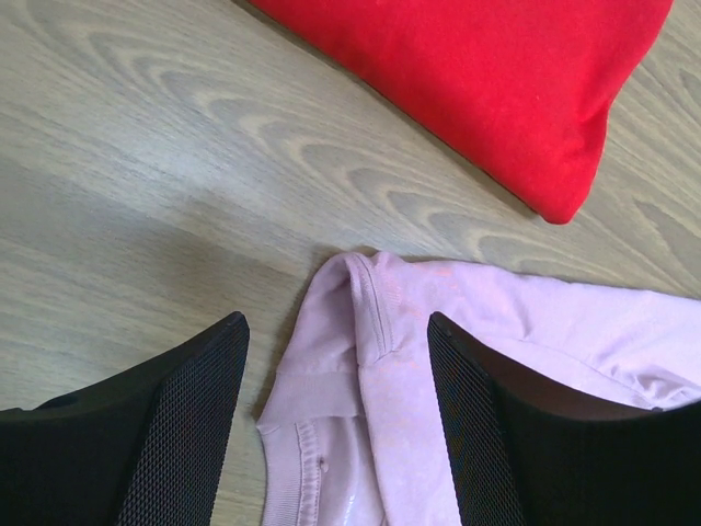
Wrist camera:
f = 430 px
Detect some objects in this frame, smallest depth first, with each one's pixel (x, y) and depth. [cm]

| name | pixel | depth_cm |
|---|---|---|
| red cushion | [525, 90] | 20.8 |
| pink cloth | [349, 425] | 22.2 |

